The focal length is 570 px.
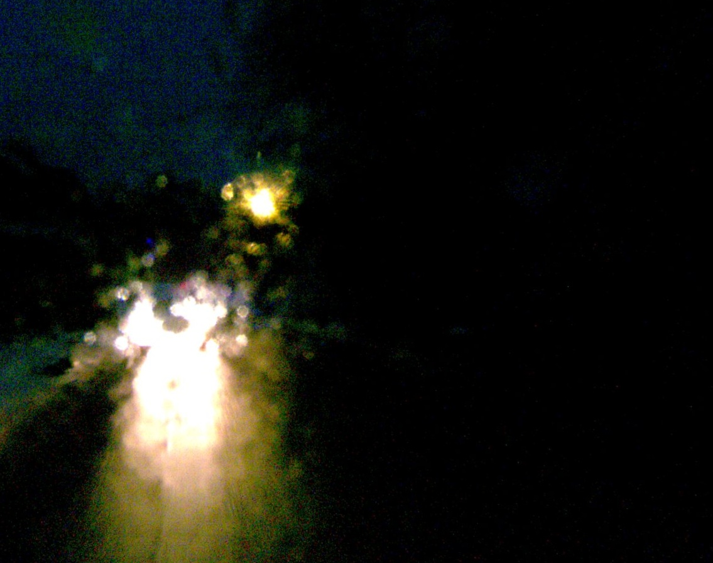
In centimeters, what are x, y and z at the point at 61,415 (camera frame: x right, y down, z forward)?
(-406, 189, 729)

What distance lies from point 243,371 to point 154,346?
7151 millimetres

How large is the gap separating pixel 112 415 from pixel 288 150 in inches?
298

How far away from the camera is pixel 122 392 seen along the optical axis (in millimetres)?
9014

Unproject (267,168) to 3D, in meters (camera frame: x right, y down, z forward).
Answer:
(-2.01, -2.62, 13.24)

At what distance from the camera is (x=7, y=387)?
852 cm

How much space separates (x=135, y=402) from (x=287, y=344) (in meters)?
6.63

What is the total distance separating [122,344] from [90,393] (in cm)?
923

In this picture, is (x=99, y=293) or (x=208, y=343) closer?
(x=208, y=343)

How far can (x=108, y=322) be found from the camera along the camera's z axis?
27265mm

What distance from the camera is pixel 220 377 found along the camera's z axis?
8899 mm

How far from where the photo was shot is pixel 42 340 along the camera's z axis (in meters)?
18.7

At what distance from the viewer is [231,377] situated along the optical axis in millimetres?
8887

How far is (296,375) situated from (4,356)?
8139mm

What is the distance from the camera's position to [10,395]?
26.3 feet

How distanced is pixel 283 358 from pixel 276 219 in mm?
14548

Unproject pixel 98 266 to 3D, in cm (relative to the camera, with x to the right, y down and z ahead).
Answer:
(-1270, -82, 2681)

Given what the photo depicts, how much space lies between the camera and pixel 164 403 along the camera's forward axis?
326 inches

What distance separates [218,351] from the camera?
41.5ft
